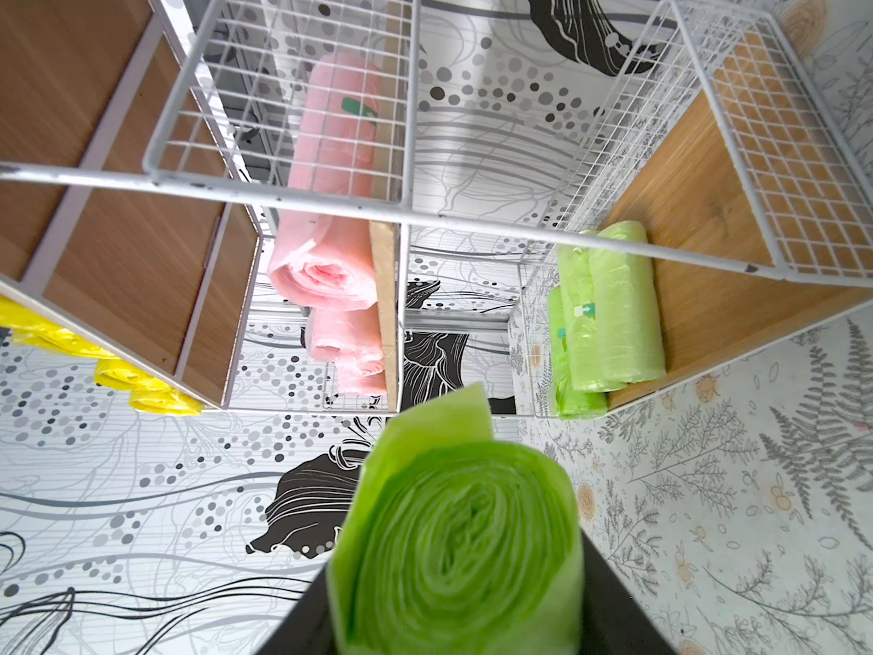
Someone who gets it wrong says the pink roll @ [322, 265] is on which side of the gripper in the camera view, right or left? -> Right
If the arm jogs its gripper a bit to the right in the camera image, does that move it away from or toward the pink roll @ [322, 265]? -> Away from
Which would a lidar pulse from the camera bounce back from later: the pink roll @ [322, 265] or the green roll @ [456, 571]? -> The pink roll
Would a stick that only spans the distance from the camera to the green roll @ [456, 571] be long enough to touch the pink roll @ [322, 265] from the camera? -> No
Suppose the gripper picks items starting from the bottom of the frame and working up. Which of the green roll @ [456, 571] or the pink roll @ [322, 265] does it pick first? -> The green roll
